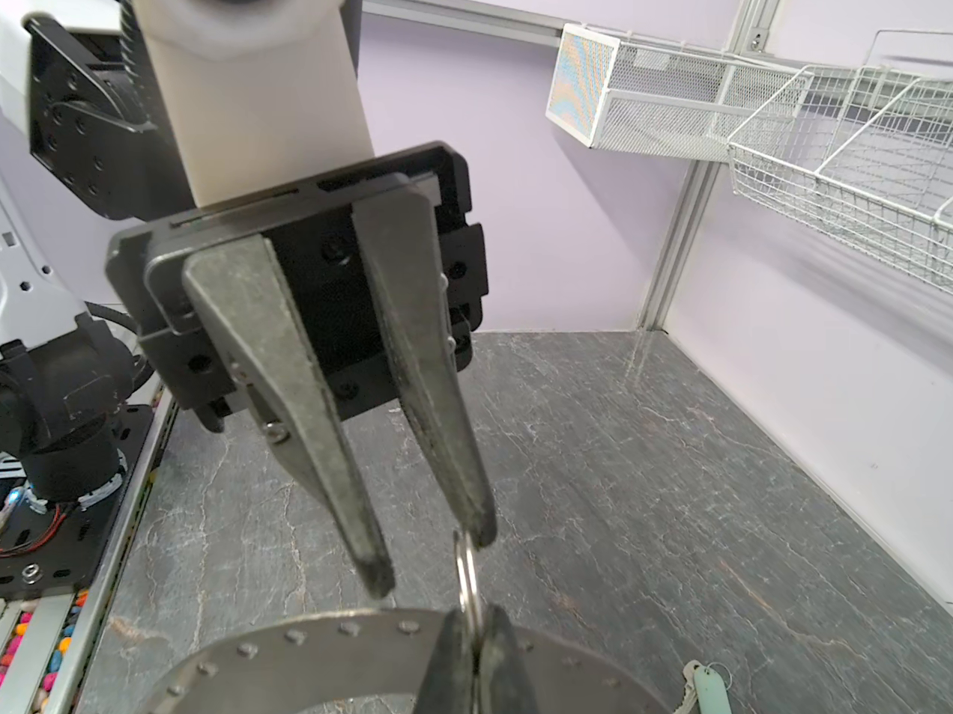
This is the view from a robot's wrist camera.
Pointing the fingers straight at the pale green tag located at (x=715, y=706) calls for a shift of 17.8 cm right and 28.9 cm down.
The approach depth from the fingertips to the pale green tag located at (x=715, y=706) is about 16.1 cm.
